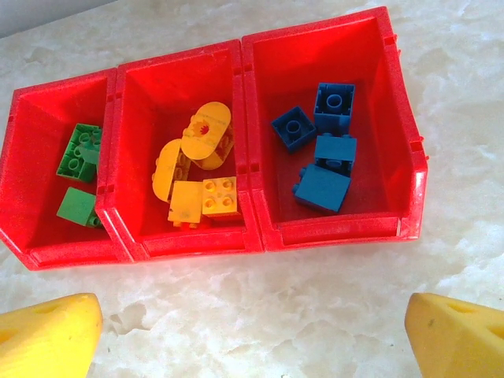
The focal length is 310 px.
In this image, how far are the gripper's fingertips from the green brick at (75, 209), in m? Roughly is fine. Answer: It's 0.28 m.
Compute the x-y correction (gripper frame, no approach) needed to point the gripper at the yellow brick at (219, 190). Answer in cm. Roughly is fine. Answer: The gripper should go 3 cm left and 4 cm down.
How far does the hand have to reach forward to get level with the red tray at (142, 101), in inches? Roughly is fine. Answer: About 10 in, forward only.
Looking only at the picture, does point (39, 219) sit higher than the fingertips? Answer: Yes.
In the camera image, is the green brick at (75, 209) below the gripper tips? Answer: No.
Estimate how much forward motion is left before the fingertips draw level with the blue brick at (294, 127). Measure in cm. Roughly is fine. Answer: About 23 cm along the axis.
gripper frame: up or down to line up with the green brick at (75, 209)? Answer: In gripper coordinates, pointing straight at the green brick at (75, 209) requires the gripper to move down.
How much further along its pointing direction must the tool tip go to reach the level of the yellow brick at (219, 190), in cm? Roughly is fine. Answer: About 18 cm, forward only.
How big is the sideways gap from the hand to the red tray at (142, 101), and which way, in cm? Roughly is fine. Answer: For the red tray at (142, 101): 11 cm left.
